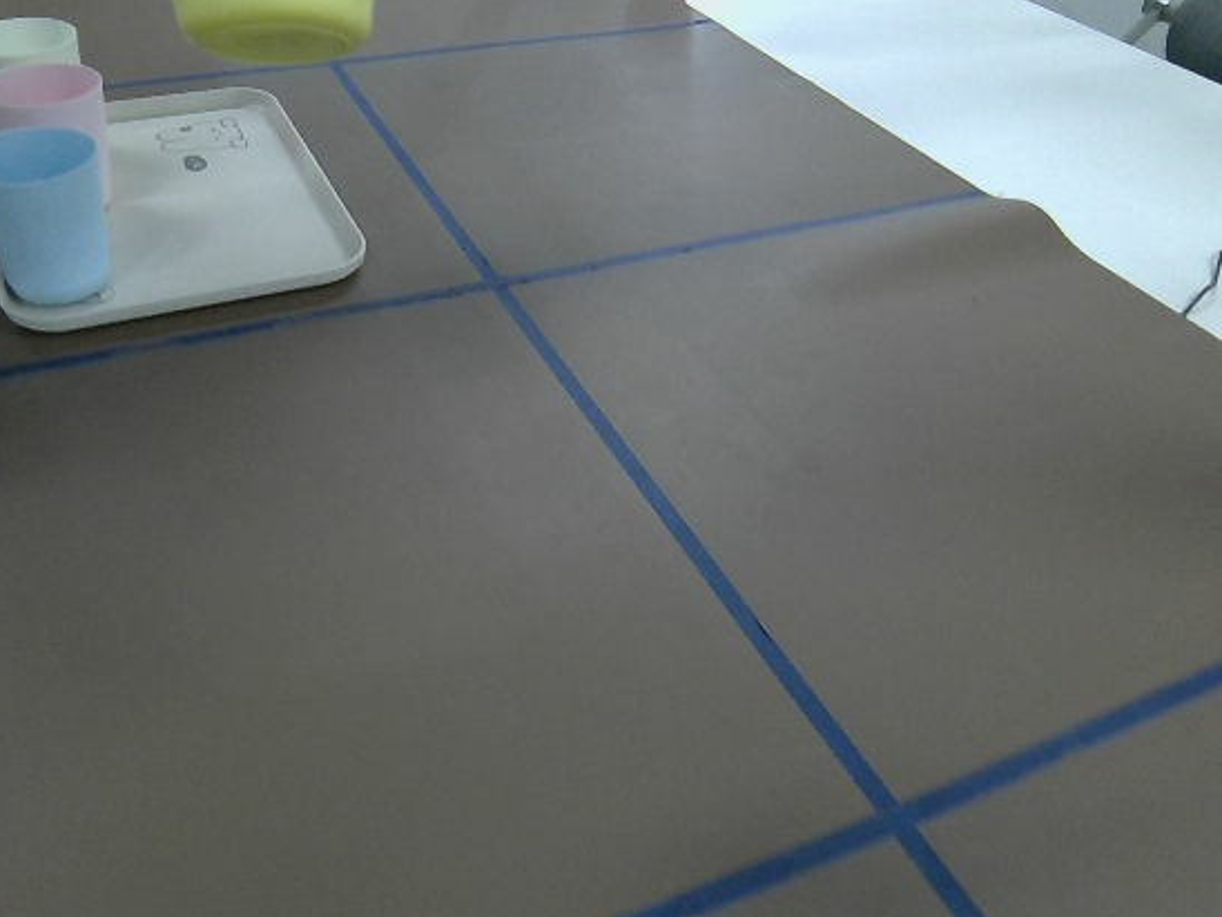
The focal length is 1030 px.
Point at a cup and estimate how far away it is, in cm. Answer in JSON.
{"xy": [45, 228], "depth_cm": 57.8}
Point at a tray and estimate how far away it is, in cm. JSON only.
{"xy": [228, 213], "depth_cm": 71.1}
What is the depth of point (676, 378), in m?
0.589
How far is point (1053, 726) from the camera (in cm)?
41.7
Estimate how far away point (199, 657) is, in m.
0.429
